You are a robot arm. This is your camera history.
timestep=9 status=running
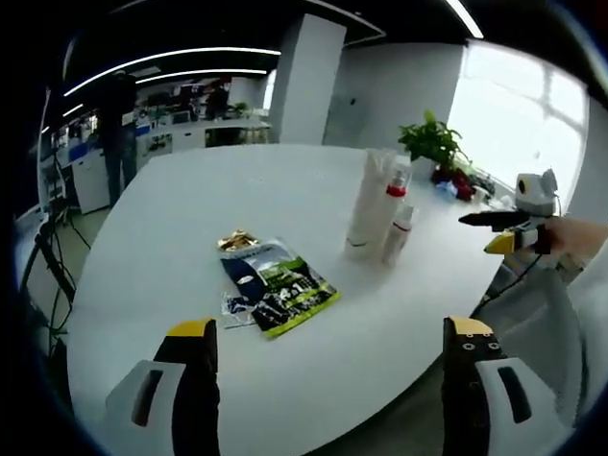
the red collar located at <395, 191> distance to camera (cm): 28.9
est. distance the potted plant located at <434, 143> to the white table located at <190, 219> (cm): 103.0
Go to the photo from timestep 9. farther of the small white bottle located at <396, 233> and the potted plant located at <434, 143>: potted plant
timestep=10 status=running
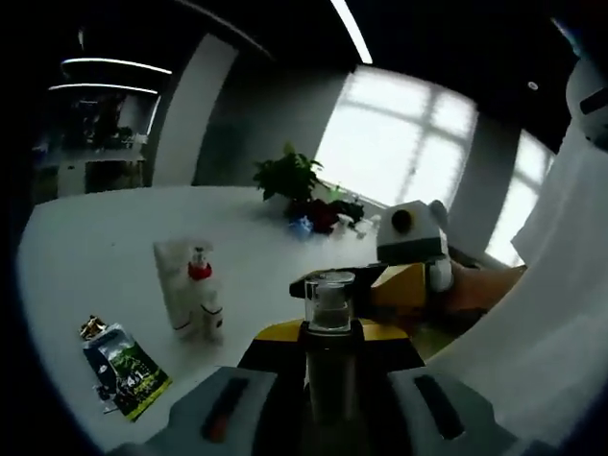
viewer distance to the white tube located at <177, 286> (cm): 24.1
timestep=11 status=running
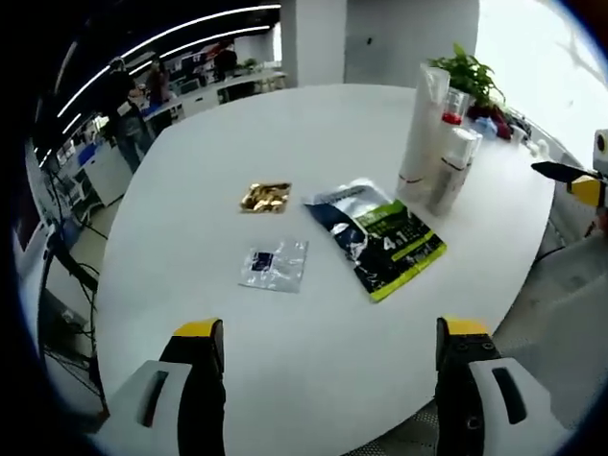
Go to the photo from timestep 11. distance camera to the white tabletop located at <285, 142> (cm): 40.4
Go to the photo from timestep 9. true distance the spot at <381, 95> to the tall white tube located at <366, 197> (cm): 297.6
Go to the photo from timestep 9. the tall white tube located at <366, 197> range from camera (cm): 27.3
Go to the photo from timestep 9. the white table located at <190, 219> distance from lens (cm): 38.4
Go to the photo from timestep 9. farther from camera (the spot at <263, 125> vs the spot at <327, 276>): spot at <263, 125>
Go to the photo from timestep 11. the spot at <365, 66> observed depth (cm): 227.5
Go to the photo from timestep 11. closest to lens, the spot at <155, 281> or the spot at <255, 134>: spot at <155, 281>
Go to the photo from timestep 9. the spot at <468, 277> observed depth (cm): 31.5
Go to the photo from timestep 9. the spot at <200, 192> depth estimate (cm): 49.2
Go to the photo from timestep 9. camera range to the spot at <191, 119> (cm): 317.5
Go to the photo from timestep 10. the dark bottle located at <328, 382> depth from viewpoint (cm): 9.0
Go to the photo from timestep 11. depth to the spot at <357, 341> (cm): 15.0
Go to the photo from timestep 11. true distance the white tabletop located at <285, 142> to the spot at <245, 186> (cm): 15.9
